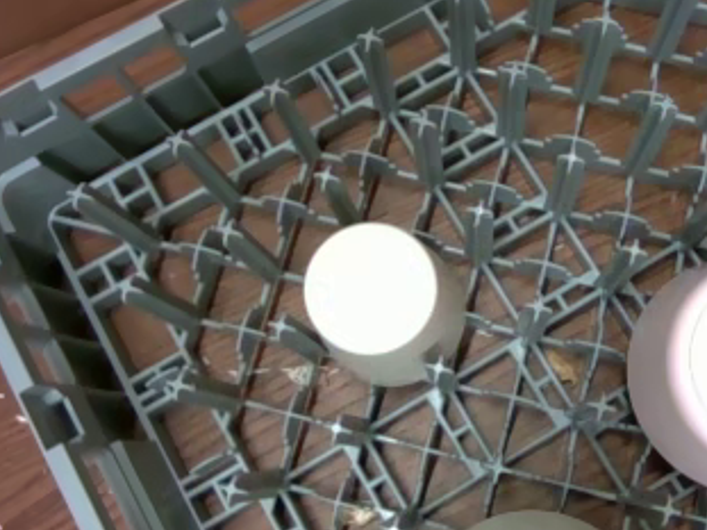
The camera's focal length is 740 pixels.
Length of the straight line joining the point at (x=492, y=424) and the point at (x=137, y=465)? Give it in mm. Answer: 183 millimeters
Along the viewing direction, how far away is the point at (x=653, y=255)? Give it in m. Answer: 0.401 meters
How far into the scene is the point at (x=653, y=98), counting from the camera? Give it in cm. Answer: 38.6 centimeters
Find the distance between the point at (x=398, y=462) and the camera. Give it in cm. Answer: 40.2 centimeters
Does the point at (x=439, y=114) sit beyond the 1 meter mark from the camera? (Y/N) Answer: N
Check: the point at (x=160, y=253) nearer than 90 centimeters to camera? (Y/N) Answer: Y
